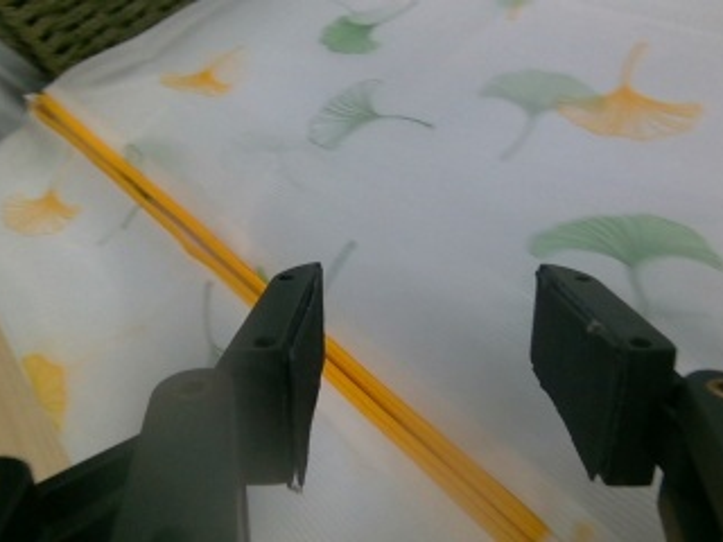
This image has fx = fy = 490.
<question>Estimate depth: the point at (701, 321). In millimetres, please.</question>
<answer>Approximately 143 mm</answer>
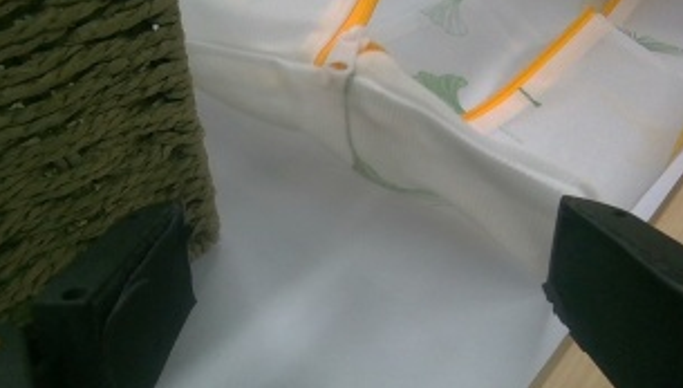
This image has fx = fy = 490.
<question>Estimate depth: the point at (681, 133). In millimetres, please.</question>
<answer>Approximately 251 mm</answer>
